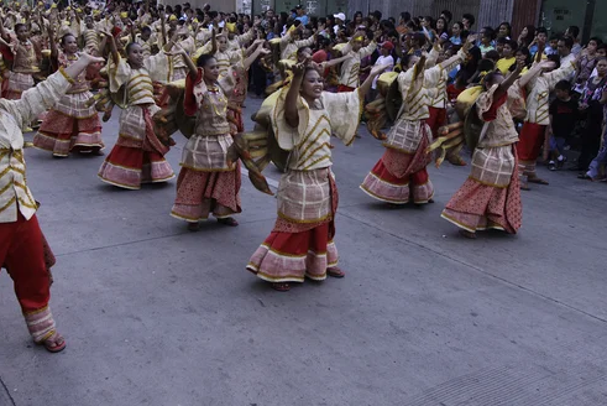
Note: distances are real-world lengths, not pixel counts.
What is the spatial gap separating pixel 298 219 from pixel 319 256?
1.21 feet

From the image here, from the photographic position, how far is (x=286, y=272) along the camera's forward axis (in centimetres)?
457

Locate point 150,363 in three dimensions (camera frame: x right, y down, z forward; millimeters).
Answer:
(-847, 885, 3611)

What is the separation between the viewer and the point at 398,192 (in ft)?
22.2

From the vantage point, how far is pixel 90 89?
9.00 m

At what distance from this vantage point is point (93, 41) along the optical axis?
1357cm

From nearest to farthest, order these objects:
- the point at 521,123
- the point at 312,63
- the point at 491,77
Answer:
the point at 312,63
the point at 491,77
the point at 521,123

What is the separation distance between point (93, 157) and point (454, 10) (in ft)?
29.0

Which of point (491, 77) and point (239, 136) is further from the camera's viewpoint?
point (491, 77)

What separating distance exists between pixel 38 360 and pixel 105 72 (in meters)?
4.42

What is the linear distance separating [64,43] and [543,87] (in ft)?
20.2

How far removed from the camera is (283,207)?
4.58 metres

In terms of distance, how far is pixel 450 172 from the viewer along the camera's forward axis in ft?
28.9

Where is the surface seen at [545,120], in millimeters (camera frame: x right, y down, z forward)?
(3156, -1071, 8389)

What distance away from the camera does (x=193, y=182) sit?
5.90m

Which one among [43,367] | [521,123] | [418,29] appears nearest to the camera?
[43,367]

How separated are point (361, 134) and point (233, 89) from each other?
5767mm

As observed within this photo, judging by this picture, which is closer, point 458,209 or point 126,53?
point 458,209

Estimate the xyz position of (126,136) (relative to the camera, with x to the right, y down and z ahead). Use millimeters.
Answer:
(-1922, -720, 7089)

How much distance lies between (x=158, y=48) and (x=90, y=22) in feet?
26.3

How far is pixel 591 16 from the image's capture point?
37.0ft

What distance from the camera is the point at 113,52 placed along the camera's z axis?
22.7 feet
